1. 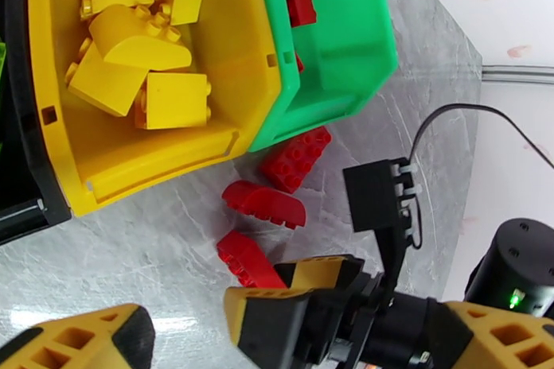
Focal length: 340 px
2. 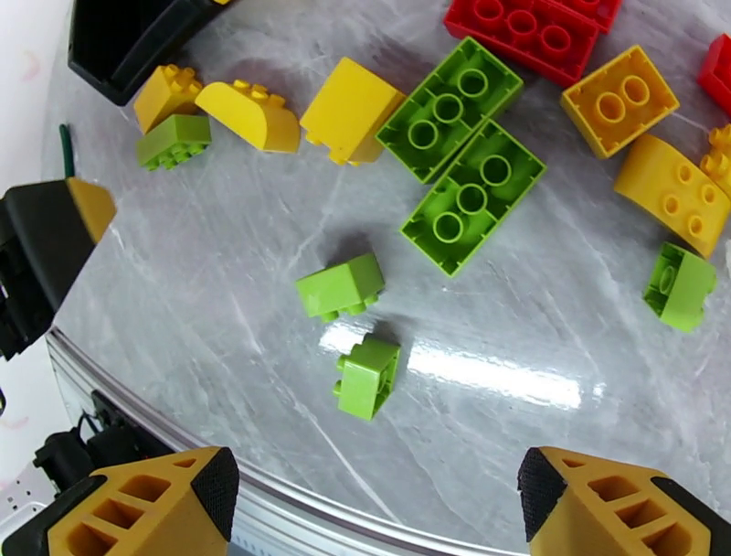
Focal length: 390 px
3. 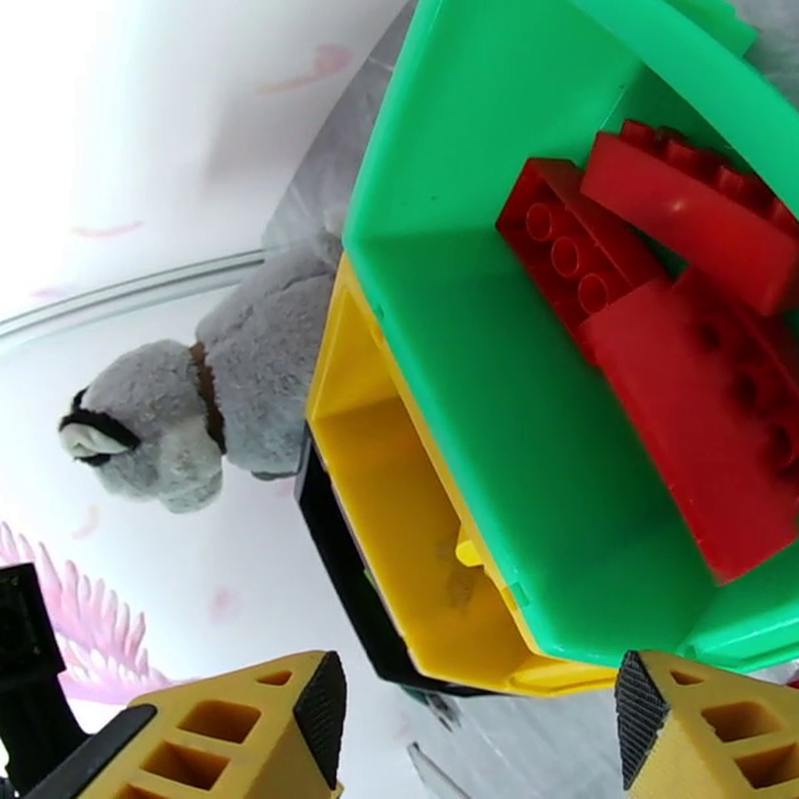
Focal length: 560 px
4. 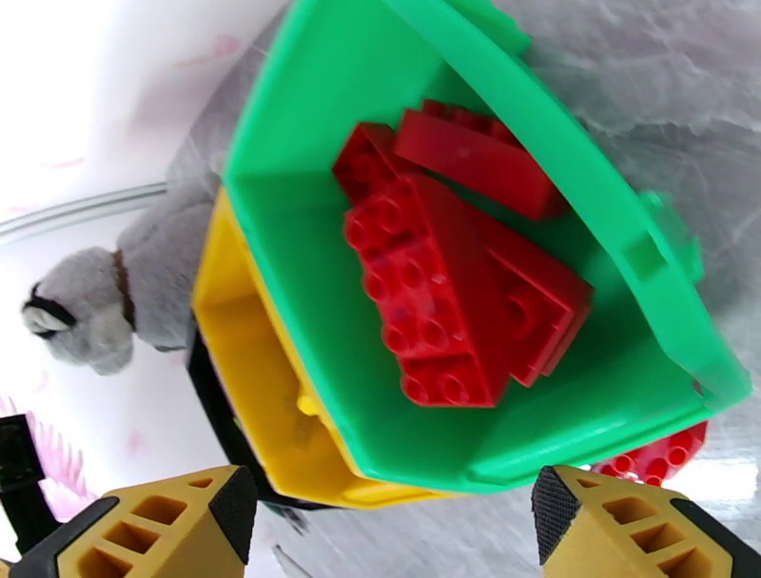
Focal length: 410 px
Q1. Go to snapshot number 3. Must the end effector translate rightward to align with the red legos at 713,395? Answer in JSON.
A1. {"answer": true}

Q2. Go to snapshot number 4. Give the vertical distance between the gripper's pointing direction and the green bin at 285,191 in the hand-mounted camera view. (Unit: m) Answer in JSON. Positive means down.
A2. {"down_m": -0.05}

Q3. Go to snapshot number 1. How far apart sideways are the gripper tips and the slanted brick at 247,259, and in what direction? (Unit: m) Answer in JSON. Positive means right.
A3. {"right_m": -0.04}

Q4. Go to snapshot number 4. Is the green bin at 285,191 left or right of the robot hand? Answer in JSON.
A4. {"answer": "left"}

